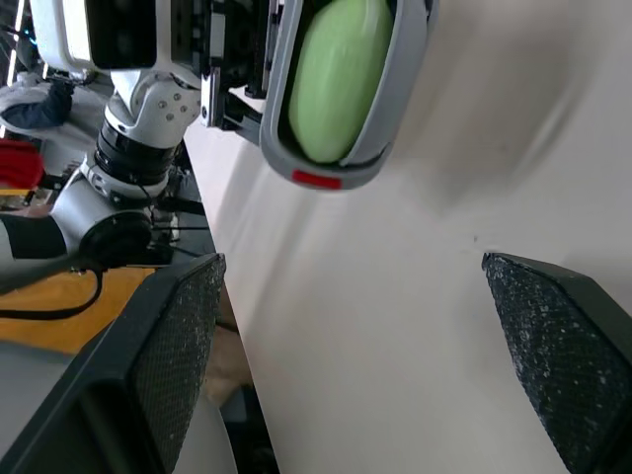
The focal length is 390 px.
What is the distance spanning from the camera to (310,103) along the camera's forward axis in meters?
0.11

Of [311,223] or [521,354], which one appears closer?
[521,354]

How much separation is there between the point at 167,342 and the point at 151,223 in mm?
320

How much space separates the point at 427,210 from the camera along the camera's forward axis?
158 millimetres

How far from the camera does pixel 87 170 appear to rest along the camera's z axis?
31.6 cm

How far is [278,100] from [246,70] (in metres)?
0.08

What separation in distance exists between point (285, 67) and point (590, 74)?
0.09 m

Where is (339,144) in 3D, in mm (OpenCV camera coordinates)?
(6, -26, 109)

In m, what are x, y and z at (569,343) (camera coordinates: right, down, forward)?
(0.045, 0.019, 0.068)

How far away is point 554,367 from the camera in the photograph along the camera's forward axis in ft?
0.24

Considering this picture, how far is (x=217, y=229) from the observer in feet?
1.38

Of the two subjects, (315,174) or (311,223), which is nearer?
(315,174)

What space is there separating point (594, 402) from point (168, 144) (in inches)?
11.45

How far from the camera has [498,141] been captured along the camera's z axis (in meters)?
0.14

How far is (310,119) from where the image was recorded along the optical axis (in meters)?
0.11

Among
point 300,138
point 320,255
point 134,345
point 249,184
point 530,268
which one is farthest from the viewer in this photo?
point 249,184

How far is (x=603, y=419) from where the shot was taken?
6.0 centimetres

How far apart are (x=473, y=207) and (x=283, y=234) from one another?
0.528ft

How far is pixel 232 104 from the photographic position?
18.3cm

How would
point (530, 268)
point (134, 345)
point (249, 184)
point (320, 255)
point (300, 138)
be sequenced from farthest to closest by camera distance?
point (249, 184) → point (320, 255) → point (300, 138) → point (530, 268) → point (134, 345)

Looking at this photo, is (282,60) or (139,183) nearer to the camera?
(282,60)

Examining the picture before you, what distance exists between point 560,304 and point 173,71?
0.18 m

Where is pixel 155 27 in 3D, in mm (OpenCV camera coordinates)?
(-68, -88, 159)
